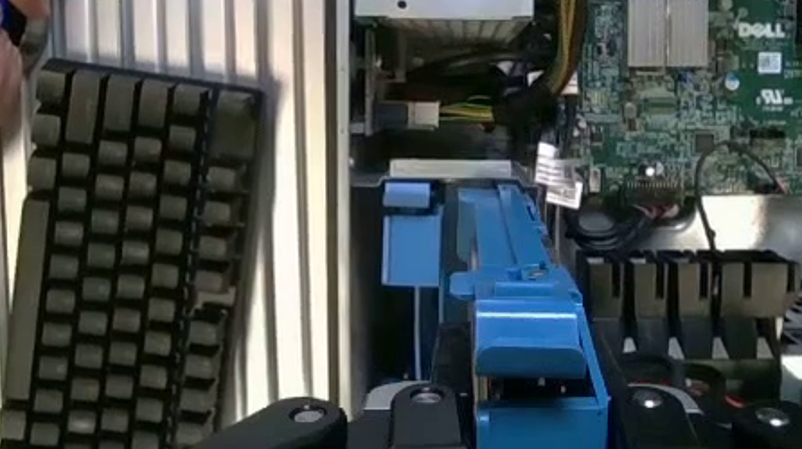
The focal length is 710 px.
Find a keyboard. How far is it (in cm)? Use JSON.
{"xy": [117, 282], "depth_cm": 39.1}
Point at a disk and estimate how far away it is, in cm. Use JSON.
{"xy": [533, 381], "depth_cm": 12.0}
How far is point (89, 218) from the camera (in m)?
0.393
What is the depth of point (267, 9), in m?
0.418
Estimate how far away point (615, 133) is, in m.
0.399
